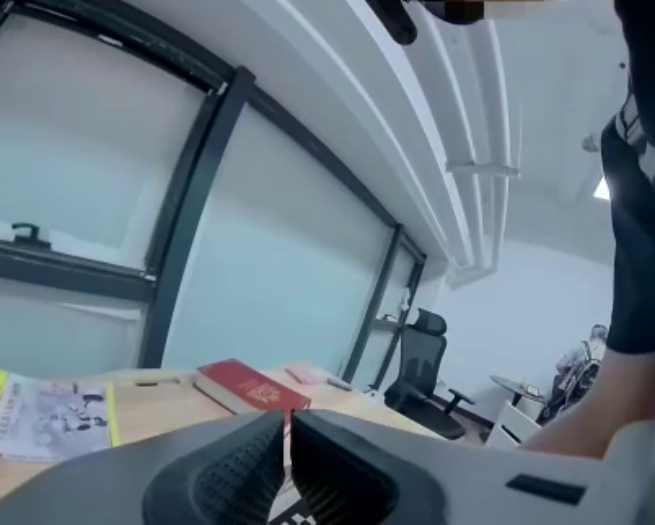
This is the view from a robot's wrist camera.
Query: The spot at pixel (369, 294) is how far from the camera in m? Leave out the unit.
Result: 2.23
Query: The spot at pixel (489, 165) is how far from the camera in m? Leave out the unit.
Result: 1.33
Query: The spot at pixel (212, 380) is how far from the camera in m? Leave out the unit.
Result: 0.51
Query: The spot at pixel (118, 274) is how far from the camera in m? Leave out the unit.
Result: 0.64
Query: The spot at pixel (463, 170) is how far from the camera in m? Leave out the unit.
Result: 1.45
